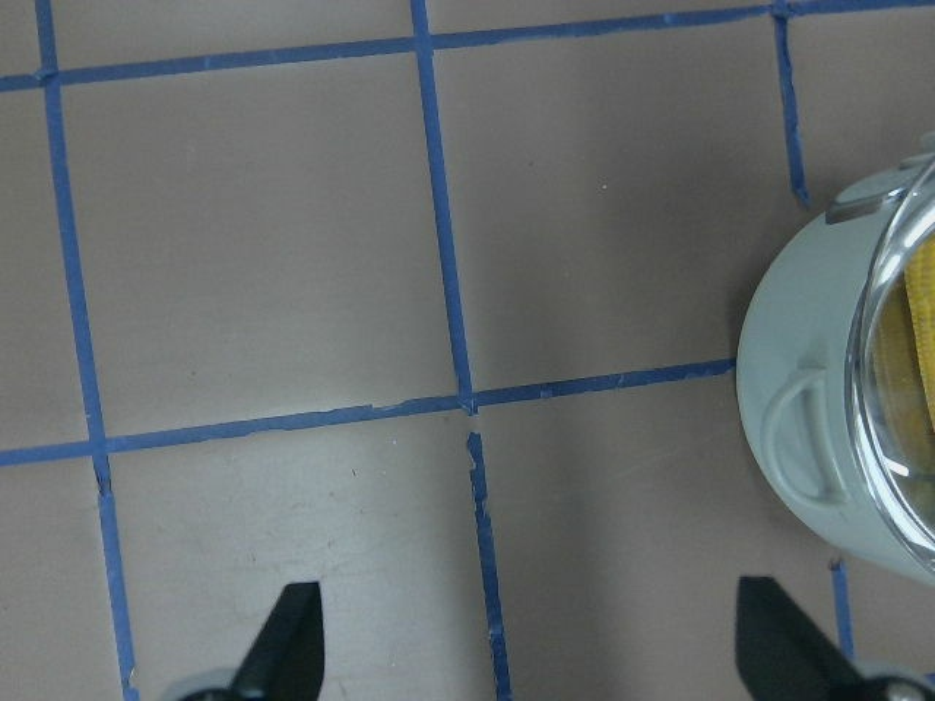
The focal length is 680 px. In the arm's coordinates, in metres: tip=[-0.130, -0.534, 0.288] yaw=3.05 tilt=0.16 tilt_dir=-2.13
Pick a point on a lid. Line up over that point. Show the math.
Lid: at (891, 351)
Going straight down, the gripper lands at: (462, 453)
Offset right in the image ≈ 0.273 m
Offset up in the image ≈ 0.061 m
Image right, in the arm's axes = (cos(yaw), sin(yaw)) = (cos(3.05), sin(3.05)) = (-0.996, 0.091)
Image up, in the arm's axes = (-sin(yaw), cos(yaw)) = (-0.091, -0.996)
Move = offset right · image right + offset up · image up = 0.273 · (-0.996, 0.091) + 0.061 · (-0.091, -0.996) = (-0.277, -0.036) m
Goal = tip + move = (-0.130, -0.534) + (-0.277, -0.036) = (-0.407, -0.570) m
Length of the move = √((-0.277)² + (-0.036)²) = 0.279 m
Lined up before the move (within 0.02 m)? 0.279 ≥ 0.02, so no
